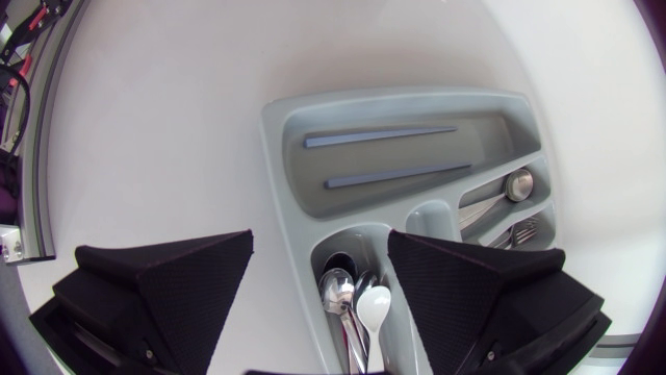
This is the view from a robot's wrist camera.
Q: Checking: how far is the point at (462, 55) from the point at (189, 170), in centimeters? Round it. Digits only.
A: 39
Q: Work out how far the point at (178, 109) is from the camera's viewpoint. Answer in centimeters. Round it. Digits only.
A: 16
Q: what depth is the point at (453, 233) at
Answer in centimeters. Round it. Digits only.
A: 16
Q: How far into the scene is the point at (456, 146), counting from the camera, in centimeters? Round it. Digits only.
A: 24
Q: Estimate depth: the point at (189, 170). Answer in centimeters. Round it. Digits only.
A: 16
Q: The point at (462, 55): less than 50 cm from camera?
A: yes
